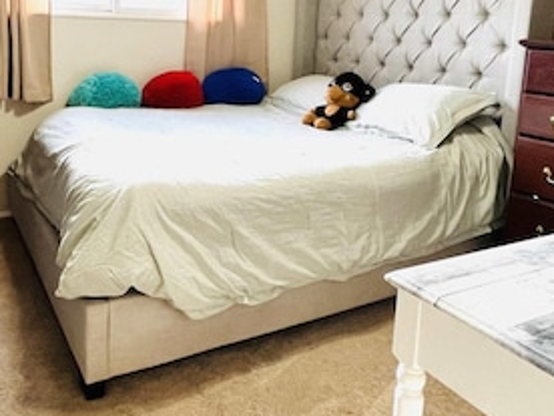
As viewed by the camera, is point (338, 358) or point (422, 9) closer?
point (338, 358)

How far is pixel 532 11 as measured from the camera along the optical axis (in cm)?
247

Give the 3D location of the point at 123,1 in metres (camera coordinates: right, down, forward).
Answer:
(-0.96, -1.29, 2.99)

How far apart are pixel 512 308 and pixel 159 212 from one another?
3.45 feet

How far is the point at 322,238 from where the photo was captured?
196 centimetres

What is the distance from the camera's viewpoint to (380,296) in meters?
2.34

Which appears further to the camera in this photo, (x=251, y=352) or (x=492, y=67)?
(x=492, y=67)

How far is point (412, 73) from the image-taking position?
3097 mm

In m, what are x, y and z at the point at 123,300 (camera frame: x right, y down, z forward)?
(-0.47, 0.27, 1.59)

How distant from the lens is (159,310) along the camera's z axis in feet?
5.45

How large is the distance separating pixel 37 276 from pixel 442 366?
79.9 inches

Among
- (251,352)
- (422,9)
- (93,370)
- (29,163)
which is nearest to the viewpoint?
(93,370)

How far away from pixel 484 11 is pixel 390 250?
4.56 ft

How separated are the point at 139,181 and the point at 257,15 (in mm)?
2268

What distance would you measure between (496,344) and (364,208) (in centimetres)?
135

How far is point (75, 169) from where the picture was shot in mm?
1740

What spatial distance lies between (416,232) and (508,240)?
0.47 metres

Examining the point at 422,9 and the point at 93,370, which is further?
the point at 422,9

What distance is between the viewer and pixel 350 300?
2.21 meters

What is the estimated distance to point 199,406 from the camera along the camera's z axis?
5.58 feet

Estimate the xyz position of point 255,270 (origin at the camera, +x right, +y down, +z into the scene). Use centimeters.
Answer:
(-8, 19, 180)

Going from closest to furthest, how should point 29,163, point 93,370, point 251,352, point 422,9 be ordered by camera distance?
point 93,370 → point 251,352 → point 29,163 → point 422,9

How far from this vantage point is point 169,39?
3203 millimetres
